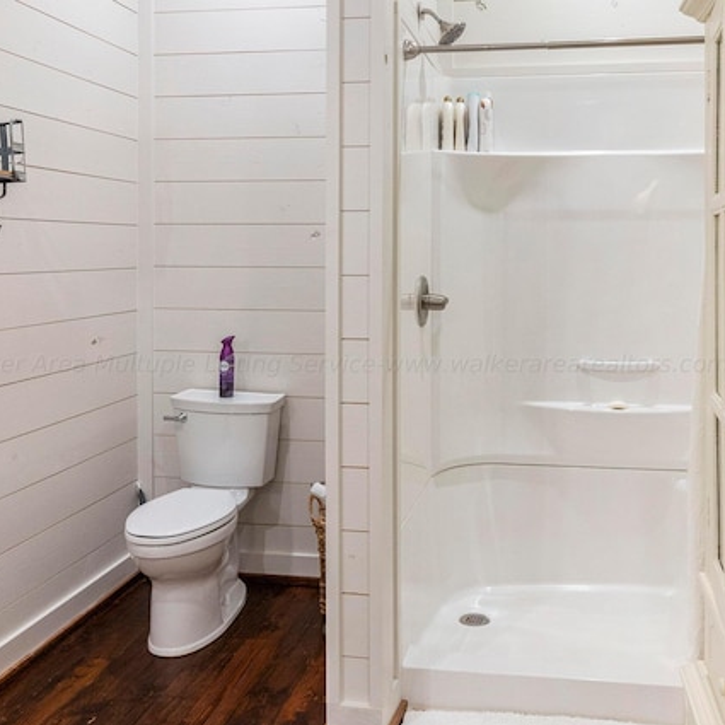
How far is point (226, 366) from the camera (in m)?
3.58
